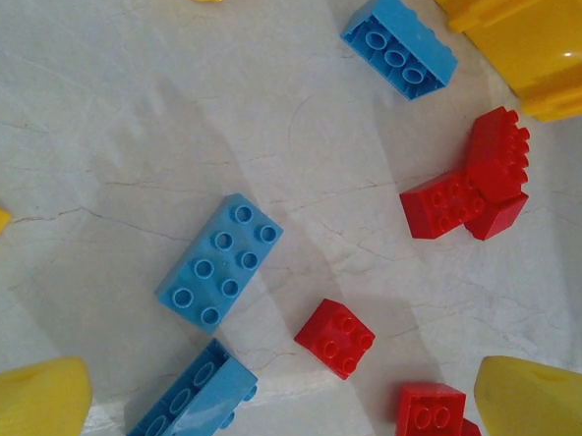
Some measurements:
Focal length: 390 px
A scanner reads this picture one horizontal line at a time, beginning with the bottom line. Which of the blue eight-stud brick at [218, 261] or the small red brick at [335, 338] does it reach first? the small red brick
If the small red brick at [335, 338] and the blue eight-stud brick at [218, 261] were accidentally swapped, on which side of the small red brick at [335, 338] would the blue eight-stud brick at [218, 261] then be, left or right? right
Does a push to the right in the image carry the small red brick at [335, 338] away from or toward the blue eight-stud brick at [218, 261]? away from
